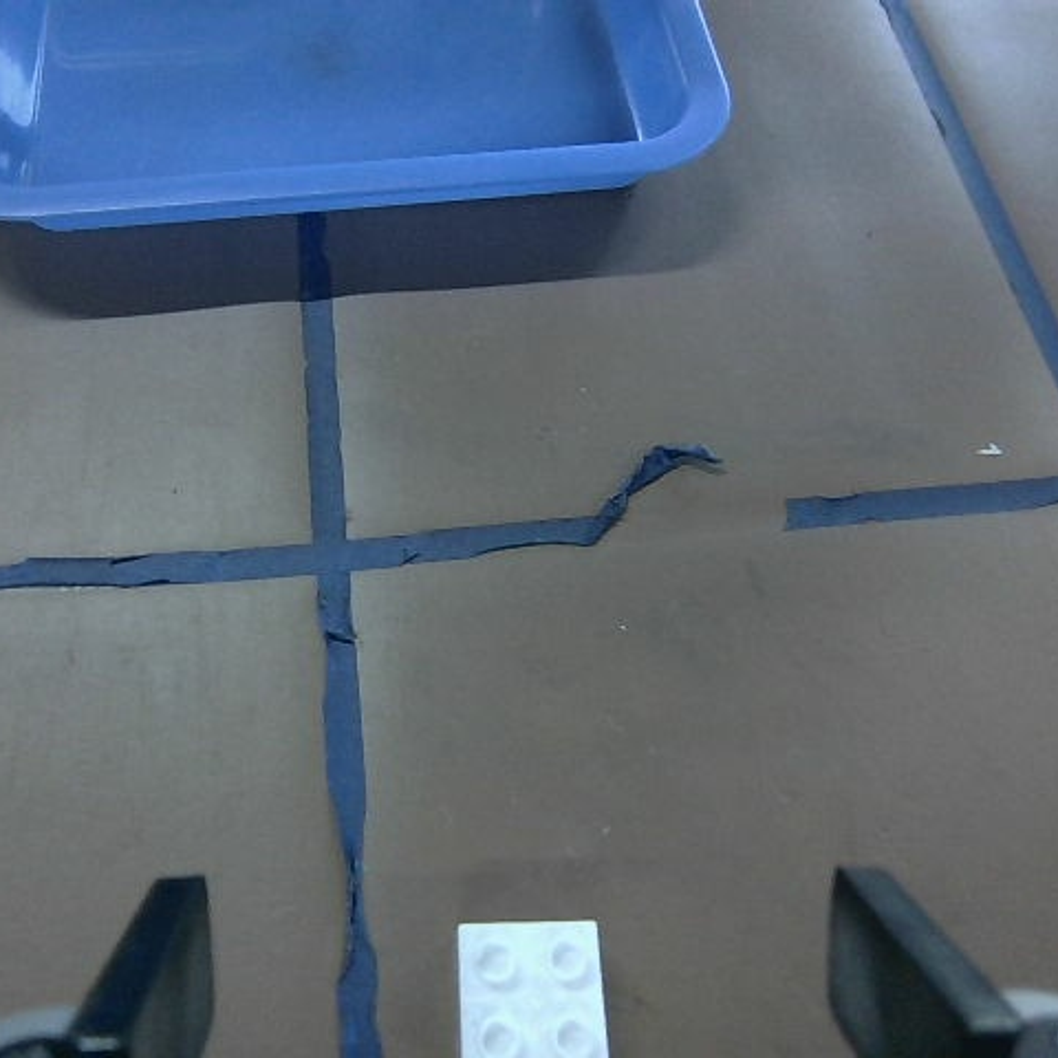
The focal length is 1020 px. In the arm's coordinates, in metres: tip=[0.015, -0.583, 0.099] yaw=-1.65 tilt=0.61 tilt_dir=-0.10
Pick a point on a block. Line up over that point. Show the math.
Block: pixel (534, 999)
Spot straight below the gripper: (493, 961)
Offset right in the picture ≈ 0.009 m
Offset up in the picture ≈ -0.007 m
Picture right, in the arm's axes = (cos(yaw), sin(yaw)) = (cos(-1.65), sin(-1.65)) = (-0.079, -0.997)
Picture up, in the arm's axes = (-sin(yaw), cos(yaw)) = (0.997, -0.079)
Move = offset right · picture right + offset up · picture up = 0.009 · (-0.079, -0.997) + (-0.007) · (0.997, -0.079) = (-0.008, -0.008) m
New position = tip + move = (0.015, -0.583) + (-0.008, -0.008) = (0.007, -0.591) m
Length of the move = √((-0.008)² + (-0.008)²) = 0.011 m
Already lined up (within 0.02 m)? 0.011 < 0.02, so yes
